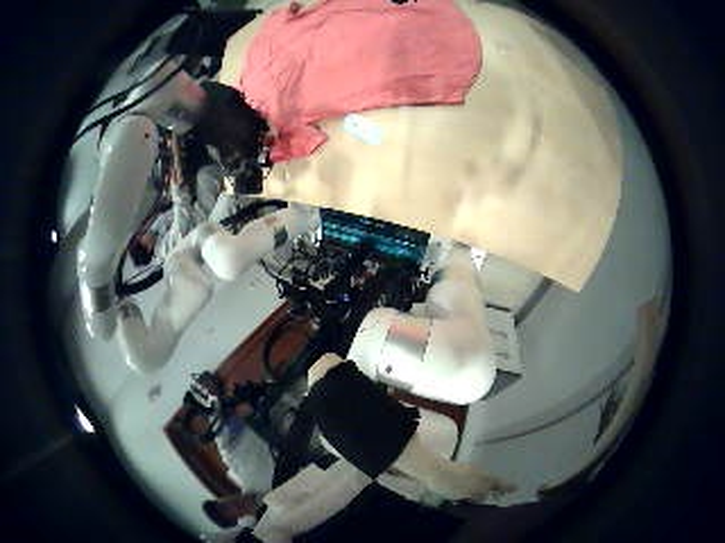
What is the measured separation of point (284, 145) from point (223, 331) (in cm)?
180.1

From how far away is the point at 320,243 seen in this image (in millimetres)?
582

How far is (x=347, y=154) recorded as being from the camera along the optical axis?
0.328 m

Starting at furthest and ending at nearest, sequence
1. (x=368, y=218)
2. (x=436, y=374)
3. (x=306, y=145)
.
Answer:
(x=368, y=218), (x=306, y=145), (x=436, y=374)

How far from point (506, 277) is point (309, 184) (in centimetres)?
117.1

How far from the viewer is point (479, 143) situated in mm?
208

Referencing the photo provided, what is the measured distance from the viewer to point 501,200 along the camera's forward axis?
0.780 ft

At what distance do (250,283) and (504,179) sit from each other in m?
2.355

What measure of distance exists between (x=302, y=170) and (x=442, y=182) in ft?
1.112

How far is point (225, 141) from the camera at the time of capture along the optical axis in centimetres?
22.4

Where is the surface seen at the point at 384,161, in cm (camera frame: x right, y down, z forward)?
(5.3, -21.0, 30.5)

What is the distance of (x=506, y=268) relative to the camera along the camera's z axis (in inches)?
32.29

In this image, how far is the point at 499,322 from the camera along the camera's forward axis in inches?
34.01

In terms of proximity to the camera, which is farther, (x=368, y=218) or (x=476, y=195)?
(x=368, y=218)

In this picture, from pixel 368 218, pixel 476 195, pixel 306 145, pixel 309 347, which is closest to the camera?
pixel 476 195

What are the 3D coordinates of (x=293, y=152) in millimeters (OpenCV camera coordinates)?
(-156, -279, 353)

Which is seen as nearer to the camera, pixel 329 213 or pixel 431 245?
pixel 431 245

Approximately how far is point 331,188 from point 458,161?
11.16 inches

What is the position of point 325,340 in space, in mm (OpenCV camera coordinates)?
(-134, 308, 674)

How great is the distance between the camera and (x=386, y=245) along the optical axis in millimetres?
468

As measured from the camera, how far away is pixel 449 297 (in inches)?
8.65

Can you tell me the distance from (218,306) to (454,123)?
2.302m

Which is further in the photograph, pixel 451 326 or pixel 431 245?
pixel 431 245
